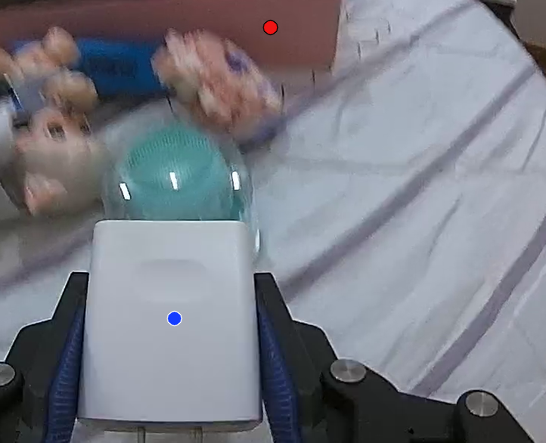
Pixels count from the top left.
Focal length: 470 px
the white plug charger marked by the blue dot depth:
10.0 cm
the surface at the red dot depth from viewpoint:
21.9 cm
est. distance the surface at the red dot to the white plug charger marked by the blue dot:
16.9 cm
